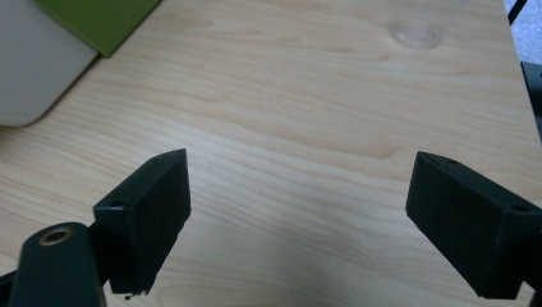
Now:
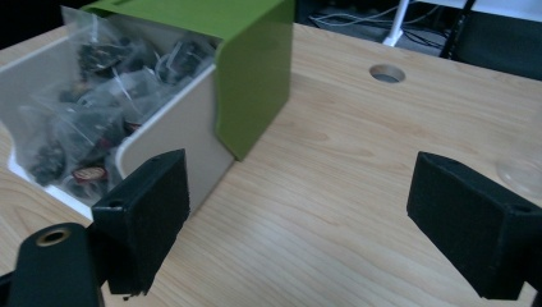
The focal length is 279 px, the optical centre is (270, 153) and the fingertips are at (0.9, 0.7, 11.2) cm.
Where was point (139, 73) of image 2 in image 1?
out of view
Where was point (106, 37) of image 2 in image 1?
out of view
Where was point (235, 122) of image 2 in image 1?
out of view
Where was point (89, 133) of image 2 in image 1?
out of view
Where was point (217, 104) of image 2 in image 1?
out of view
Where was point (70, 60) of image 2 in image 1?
out of view
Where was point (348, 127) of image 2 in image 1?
[236, 11]
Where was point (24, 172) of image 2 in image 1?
out of view
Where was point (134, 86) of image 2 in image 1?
out of view
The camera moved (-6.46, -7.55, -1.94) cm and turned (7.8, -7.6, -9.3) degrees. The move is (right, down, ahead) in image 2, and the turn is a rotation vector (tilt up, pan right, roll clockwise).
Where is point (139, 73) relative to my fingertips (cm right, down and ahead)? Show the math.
In image 1: out of view, so can't triangulate
Depth ≈ 21.6 cm
Right of the camera = (x - centre x) * depth / focal length = (139 - 270) * 21.6 / 279 = -10.1 cm
Down from the camera = (y - centre y) * depth / focal length = (73 - 153) * 21.6 / 279 = -6.2 cm
From the fingertips = (right, down, depth) - fingertips = (-10.1, -6.2, 21.6) - (0.9, 0.7, 11.2) = (-11.0, -6.9, 10.4) cm
If I closed now, would that point be between the fingertips? no
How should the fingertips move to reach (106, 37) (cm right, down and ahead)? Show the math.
In image 1: out of view, so can't triangulate
Depth ≈ 21.8 cm
Right of the camera = (x - centre x) * depth / focal length = (106 - 270) * 21.8 / 279 = -12.8 cm
Down from the camera = (y - centre y) * depth / focal length = (37 - 153) * 21.8 / 279 = -9.1 cm
From the fingertips = (right, down, depth) - fingertips = (-12.8, -9.1, 21.8) - (0.9, 0.7, 11.2) = (-13.7, -9.8, 10.6) cm
If I closed now, would that point be between the fingertips? no
